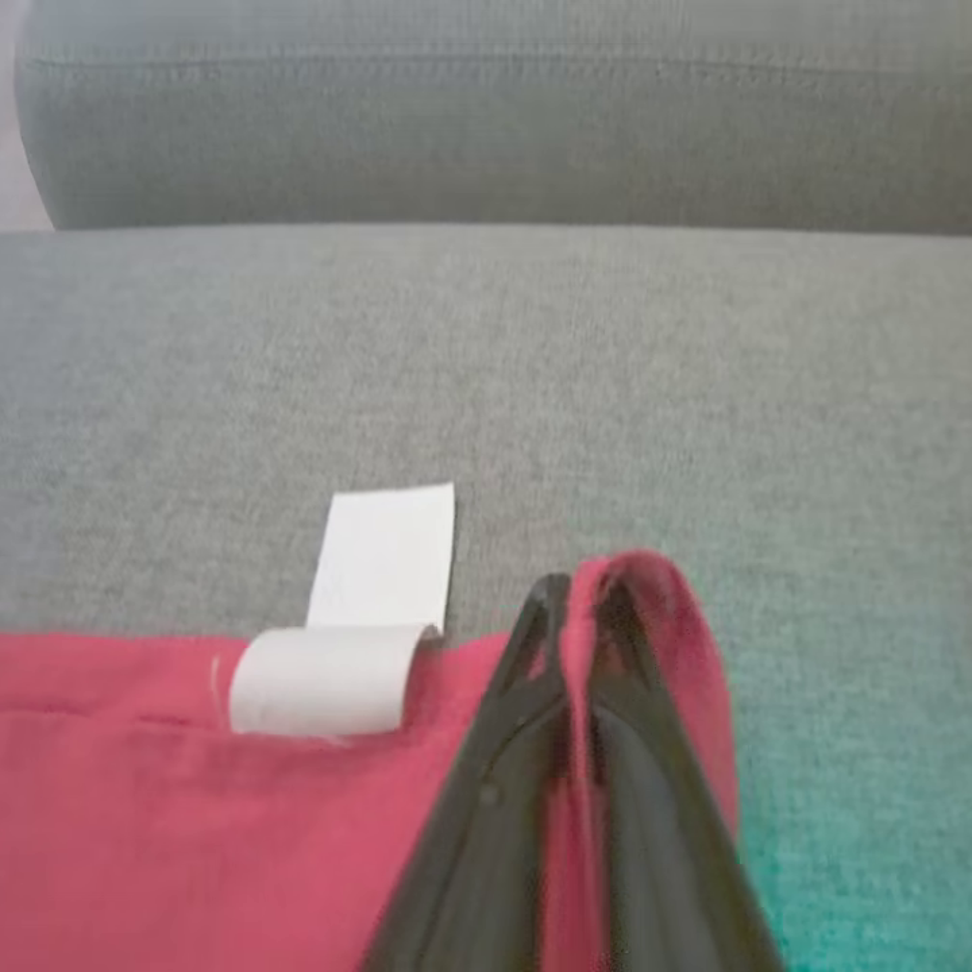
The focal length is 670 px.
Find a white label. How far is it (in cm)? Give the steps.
Position in the image: (378, 554)
Edge pixels: (320, 553), (452, 555)
Apparent size = √((452 − 320)² + (555 − 553)²) = 132 px
True size ≈ 2.6 cm
Distance from the camera = focal length × true size ÷ apparent size = 670 × 2.6 ÷ 132 = 13.2 cm
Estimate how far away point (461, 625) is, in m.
0.12
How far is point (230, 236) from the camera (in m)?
0.20
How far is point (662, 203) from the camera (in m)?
0.31
